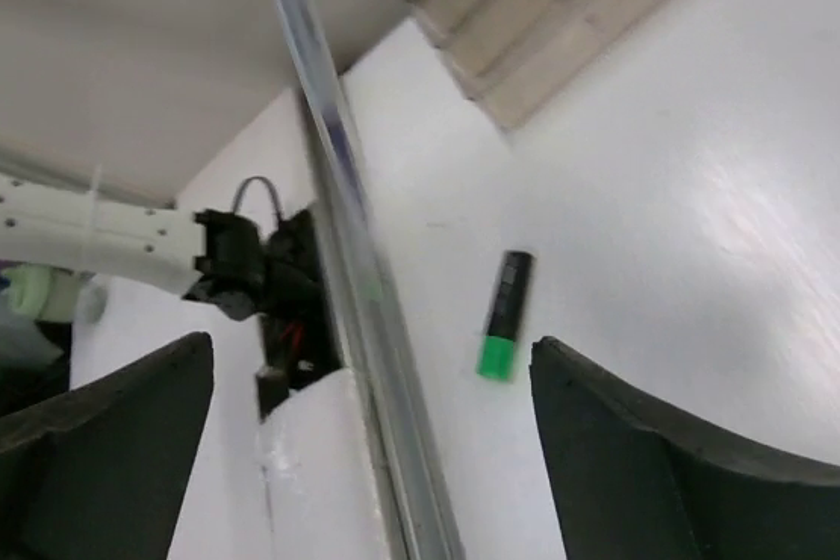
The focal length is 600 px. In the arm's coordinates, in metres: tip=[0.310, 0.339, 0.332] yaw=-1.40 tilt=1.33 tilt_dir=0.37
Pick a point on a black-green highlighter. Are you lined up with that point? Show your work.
Black-green highlighter: pixel (498, 347)
Where the gripper would land if lowered straight down: (692, 448)
Error right in the image ≈ -0.125 m
Error up in the image ≈ 0.083 m
Image right, in the arm's axes = (cos(yaw), sin(yaw)) = (cos(-1.40), sin(-1.40)) = (0.170, -0.985)
Image up, in the arm's axes = (-sin(yaw), cos(yaw)) = (0.985, 0.170)
Move = error right * image right + error up * image up = -0.125 * (0.170, -0.985) + 0.083 * (0.985, 0.170) = (0.061, 0.137) m
New position = tip + move = (0.310, 0.339) + (0.061, 0.137) = (0.371, 0.476) m
Length of the move = sqrt(0.061^2 + 0.137^2) = 0.150 m
Lined up (within 0.02 m)? 0.150 >= 0.02, so no
